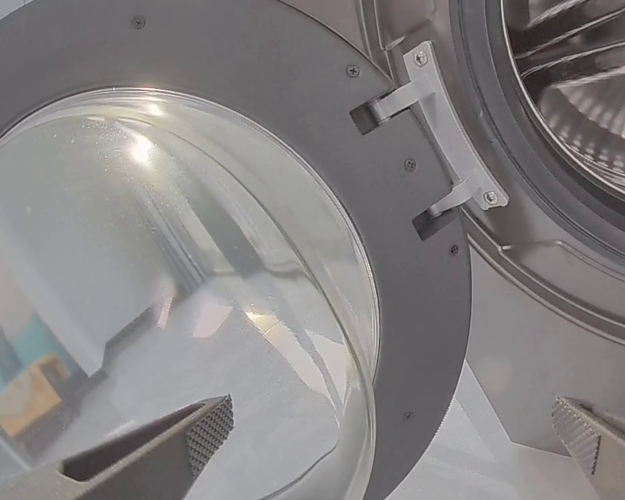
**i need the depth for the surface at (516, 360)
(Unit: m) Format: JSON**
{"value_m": 0.30}

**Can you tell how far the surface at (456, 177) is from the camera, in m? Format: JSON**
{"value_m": 0.23}

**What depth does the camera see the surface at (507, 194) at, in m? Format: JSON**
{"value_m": 0.22}

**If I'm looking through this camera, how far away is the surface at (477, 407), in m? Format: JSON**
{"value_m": 0.53}

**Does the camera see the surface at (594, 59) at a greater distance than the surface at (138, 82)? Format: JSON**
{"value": true}

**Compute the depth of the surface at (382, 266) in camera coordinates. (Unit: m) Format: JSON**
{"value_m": 0.21}

